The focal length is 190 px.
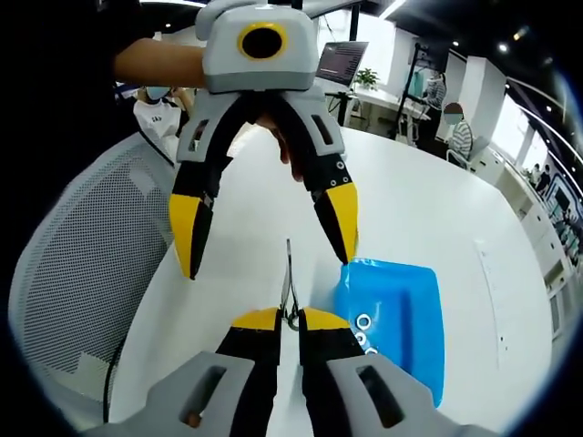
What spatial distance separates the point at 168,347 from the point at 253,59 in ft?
0.892

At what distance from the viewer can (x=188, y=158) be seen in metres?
0.102

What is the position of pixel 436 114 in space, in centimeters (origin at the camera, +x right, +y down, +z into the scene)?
(151.7, -114.1, 135.7)

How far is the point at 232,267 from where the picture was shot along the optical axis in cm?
22.9

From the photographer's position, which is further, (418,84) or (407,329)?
(418,84)

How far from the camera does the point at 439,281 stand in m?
0.226

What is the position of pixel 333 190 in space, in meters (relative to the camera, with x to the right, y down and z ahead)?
(0.025, -0.019, 0.113)

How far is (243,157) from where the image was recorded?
408 mm

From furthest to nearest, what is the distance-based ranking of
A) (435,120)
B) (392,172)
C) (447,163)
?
1. (435,120)
2. (447,163)
3. (392,172)

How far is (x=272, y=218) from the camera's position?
29.0 centimetres

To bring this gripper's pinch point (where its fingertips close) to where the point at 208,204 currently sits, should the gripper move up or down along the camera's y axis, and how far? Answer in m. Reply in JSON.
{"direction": "up", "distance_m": 0.073}

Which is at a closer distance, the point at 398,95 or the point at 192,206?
the point at 192,206

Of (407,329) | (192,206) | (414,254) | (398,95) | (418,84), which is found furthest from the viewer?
(398,95)

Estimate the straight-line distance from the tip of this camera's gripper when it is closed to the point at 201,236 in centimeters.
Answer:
8.1

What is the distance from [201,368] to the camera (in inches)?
1.79

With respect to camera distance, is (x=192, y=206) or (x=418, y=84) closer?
(x=192, y=206)

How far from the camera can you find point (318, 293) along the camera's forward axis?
215 millimetres

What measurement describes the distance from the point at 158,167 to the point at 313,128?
0.837 feet

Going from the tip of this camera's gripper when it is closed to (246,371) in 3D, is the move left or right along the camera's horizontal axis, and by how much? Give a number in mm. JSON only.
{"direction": "left", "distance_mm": 19}

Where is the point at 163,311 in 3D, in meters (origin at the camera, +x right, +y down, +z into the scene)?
(-0.155, 0.107, 0.174)

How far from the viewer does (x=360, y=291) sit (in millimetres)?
214

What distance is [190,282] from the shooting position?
0.676 ft

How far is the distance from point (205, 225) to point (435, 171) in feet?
2.165

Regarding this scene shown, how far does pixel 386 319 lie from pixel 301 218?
188 millimetres

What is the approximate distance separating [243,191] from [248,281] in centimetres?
17.0

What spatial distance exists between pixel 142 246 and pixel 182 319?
12.8 cm

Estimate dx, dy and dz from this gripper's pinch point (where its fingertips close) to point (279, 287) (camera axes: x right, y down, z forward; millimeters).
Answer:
(-20, 14, 92)
